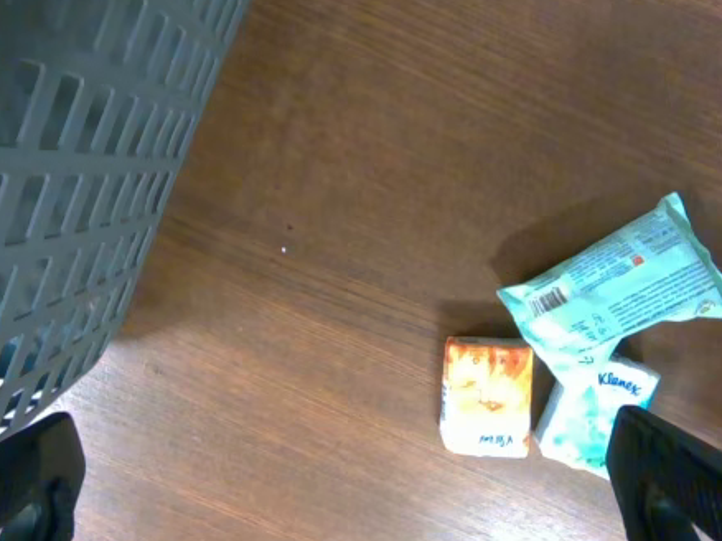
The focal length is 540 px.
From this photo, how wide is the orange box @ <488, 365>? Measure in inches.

Looks like 2.2 in.

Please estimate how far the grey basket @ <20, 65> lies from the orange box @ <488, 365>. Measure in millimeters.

roughly 292 mm

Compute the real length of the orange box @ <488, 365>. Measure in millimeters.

About 78 mm, I think.

